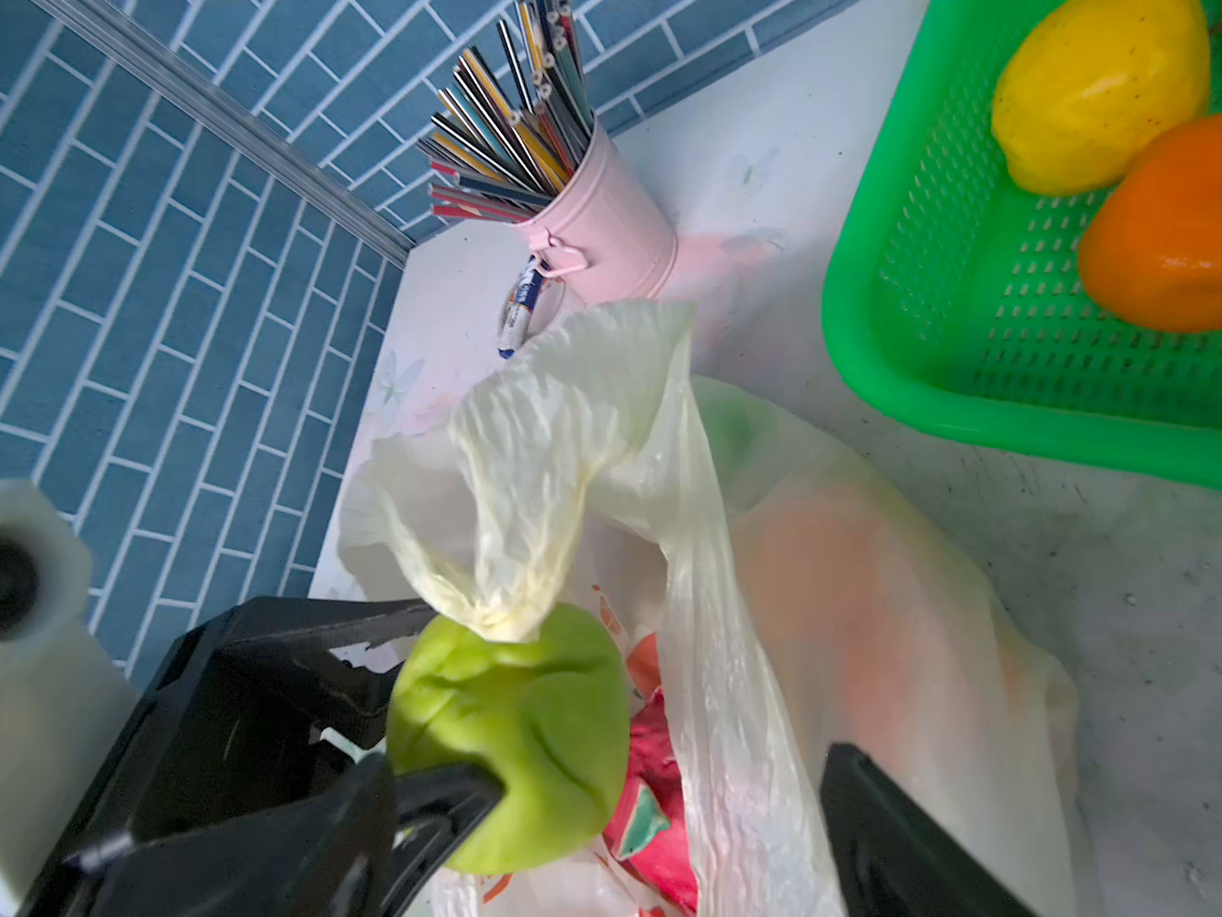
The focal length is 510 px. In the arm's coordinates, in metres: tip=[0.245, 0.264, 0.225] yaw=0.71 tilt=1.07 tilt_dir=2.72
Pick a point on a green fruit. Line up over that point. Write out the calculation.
Green fruit: pixel (514, 730)
Going straight down, the gripper lands at: (710, 765)
Gap right in the image ≈ -0.028 m
Gap up in the image ≈ 0.008 m
Image right, in the arm's axes = (cos(yaw), sin(yaw)) = (cos(0.71), sin(0.71)) = (0.758, 0.652)
Image up, in the arm's axes = (-sin(yaw), cos(yaw)) = (-0.652, 0.758)
Move = gap right × image right + gap up × image up = -0.028 × (0.758, 0.652) + 0.008 × (-0.652, 0.758) = (-0.026, -0.012) m
Target = tip + move = (0.245, 0.264) + (-0.026, -0.012) = (0.219, 0.252) m
Length of the move = √((-0.026)² + (-0.012)²) = 0.029 m
Lined up before moving (within 0.02 m)? 0.029 ≥ 0.02, so no
